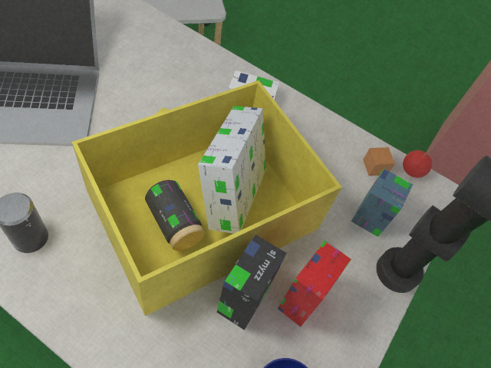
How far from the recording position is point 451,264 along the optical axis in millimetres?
1895

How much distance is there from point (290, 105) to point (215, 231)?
42.0 cm

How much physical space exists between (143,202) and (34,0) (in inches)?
21.08

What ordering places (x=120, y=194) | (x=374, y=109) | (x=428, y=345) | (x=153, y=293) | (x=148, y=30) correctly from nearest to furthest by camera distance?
1. (x=153, y=293)
2. (x=120, y=194)
3. (x=148, y=30)
4. (x=428, y=345)
5. (x=374, y=109)

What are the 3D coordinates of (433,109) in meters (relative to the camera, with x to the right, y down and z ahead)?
(1.004, -0.399, 2.399)

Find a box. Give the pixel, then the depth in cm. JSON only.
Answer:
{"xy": [314, 283], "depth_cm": 73.6}

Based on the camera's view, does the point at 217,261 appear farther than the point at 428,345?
No

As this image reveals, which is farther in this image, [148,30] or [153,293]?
[148,30]

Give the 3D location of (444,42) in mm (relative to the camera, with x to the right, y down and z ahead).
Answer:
(1209, -859, 2731)

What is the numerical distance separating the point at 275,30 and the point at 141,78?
5.333 feet

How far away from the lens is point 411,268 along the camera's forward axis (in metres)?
0.860

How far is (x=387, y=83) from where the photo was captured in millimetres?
2465

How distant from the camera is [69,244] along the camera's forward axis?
88.3cm

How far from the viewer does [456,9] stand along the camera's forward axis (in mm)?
2940

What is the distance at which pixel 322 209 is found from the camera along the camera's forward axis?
0.881 m

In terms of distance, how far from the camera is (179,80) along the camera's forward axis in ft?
3.818

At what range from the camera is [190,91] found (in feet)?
3.763

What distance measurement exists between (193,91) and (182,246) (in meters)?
0.447
